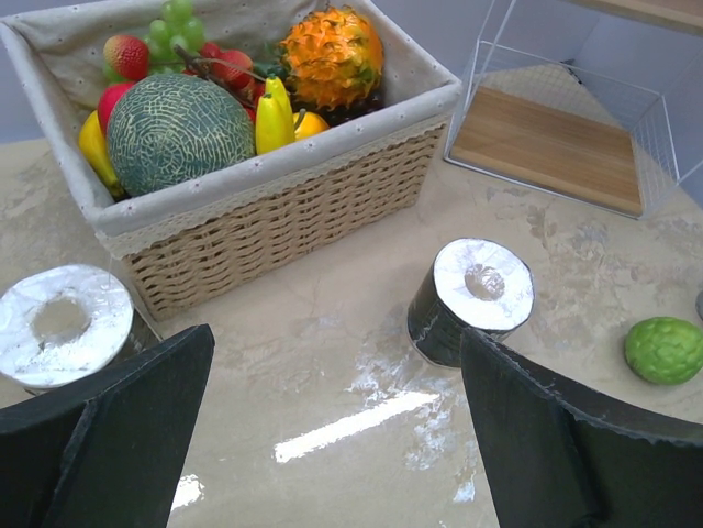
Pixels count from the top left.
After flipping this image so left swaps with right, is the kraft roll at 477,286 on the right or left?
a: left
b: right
a
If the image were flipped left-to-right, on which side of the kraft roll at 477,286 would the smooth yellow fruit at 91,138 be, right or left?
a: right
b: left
a
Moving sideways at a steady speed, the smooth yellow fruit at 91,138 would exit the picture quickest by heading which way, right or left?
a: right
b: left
b
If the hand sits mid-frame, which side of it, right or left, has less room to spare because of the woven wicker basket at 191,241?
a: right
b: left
b
